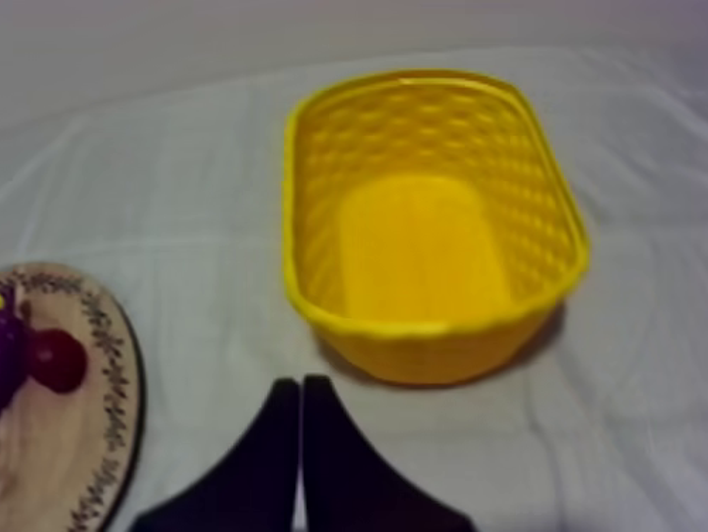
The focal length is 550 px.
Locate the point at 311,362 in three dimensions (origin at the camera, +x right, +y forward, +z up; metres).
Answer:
(-0.031, 0.396, -0.070)

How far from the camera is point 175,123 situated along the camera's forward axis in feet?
1.86

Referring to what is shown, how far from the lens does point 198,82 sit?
0.60 metres

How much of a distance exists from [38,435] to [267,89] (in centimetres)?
42.2

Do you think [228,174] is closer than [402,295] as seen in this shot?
No

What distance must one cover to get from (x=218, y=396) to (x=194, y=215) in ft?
0.59

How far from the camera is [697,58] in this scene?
0.56 meters

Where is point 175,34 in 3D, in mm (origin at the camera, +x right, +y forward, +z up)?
(-200, 564, 265)

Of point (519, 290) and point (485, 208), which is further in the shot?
point (485, 208)

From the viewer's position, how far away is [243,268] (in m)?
0.45

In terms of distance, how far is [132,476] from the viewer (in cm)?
35.7

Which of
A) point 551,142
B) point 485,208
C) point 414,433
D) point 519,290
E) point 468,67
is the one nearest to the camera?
point 414,433

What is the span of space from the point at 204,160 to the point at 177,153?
0.120ft

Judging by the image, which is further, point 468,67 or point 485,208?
point 468,67

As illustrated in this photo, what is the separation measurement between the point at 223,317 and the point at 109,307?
0.10 m

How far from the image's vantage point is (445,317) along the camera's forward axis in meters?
0.40

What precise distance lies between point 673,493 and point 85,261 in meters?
0.53

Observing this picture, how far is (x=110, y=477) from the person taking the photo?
0.34 m

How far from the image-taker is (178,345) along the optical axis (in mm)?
414

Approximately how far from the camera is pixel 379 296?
41.8 centimetres

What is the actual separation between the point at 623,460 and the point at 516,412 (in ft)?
0.28

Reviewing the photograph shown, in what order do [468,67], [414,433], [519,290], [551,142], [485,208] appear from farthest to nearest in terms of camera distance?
[468,67] > [551,142] > [485,208] > [519,290] > [414,433]

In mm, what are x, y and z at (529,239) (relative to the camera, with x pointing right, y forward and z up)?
(127, 384, 19)
